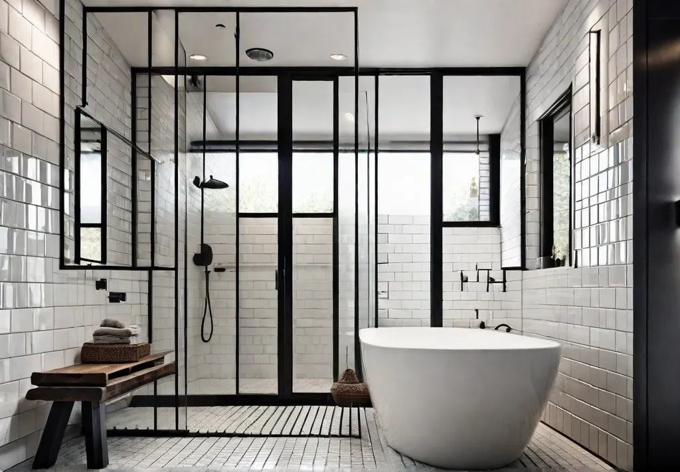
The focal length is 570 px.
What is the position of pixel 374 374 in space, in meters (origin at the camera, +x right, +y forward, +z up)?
(0.18, 2.98, -0.73)

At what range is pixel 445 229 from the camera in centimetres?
584

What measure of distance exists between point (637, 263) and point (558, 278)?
1.12 metres

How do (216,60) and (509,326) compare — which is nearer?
(216,60)

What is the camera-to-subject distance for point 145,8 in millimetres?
3639

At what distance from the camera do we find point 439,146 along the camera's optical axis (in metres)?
4.73

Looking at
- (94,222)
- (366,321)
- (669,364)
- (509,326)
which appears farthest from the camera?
(509,326)

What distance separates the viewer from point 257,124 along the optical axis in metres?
3.74

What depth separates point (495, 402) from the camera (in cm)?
269

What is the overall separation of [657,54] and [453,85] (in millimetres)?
2186

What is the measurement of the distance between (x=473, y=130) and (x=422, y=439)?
10.9 ft

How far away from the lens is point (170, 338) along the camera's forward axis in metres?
3.54

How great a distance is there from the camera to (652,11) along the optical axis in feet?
8.79

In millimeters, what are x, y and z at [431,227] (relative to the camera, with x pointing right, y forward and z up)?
(760, 4707, 75)

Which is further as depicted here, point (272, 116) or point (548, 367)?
point (272, 116)

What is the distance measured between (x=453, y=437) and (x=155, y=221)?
2193mm

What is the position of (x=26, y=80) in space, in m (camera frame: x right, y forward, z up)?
(-1.64, 2.96, 0.82)

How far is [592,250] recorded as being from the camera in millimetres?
3156

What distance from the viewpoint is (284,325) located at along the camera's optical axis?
372 cm

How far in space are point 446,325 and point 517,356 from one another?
3178 millimetres

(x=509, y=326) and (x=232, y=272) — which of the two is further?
(x=509, y=326)

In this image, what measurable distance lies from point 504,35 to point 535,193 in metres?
1.24

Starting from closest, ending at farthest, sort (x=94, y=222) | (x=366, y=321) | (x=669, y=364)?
(x=669, y=364) → (x=94, y=222) → (x=366, y=321)
